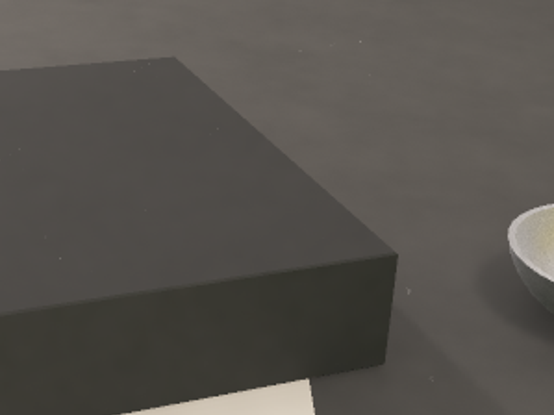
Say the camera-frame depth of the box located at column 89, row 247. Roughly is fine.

46 cm

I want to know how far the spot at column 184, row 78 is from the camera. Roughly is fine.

62 cm

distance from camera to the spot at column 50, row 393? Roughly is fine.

43 cm

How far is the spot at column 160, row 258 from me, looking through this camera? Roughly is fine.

45 cm

